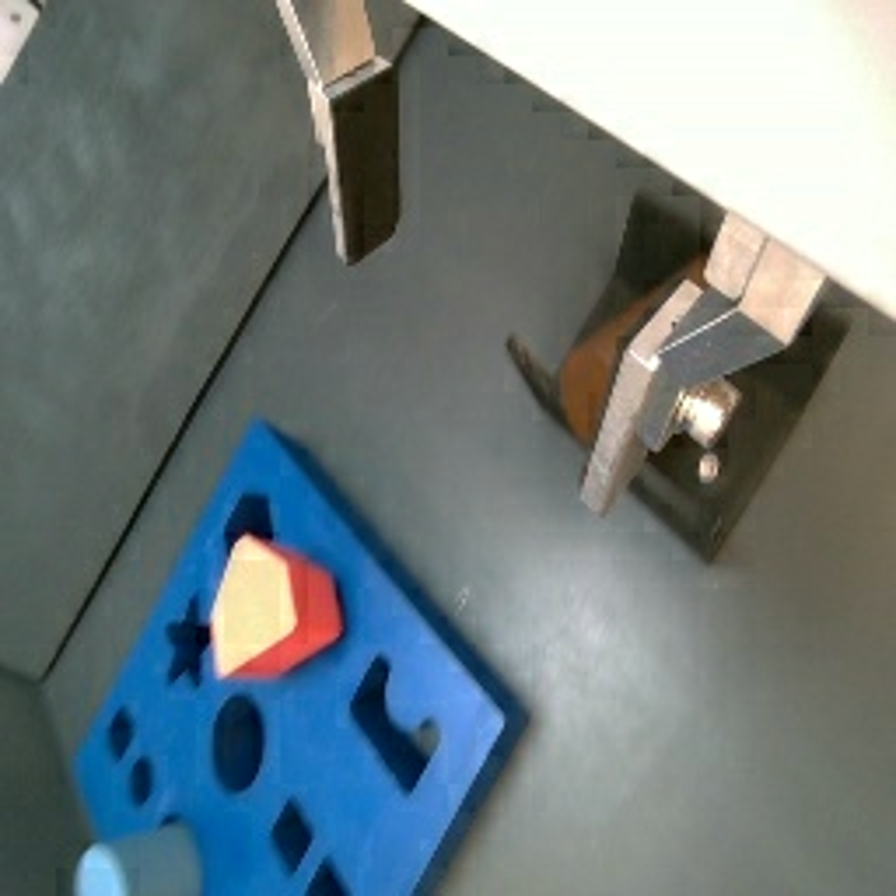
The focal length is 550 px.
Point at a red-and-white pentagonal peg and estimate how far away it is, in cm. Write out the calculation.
Pixel: (274, 607)
Edge pixels: (215, 607), (337, 607)
Apparent size = 337 - 215 = 122 px
True size ≈ 6.5 cm
Depth = focal length × true size / apparent size = 550 × 6.5 / 122 = 29.3 cm
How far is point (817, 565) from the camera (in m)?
0.271
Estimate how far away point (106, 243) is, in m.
0.433
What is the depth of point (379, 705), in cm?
33.2
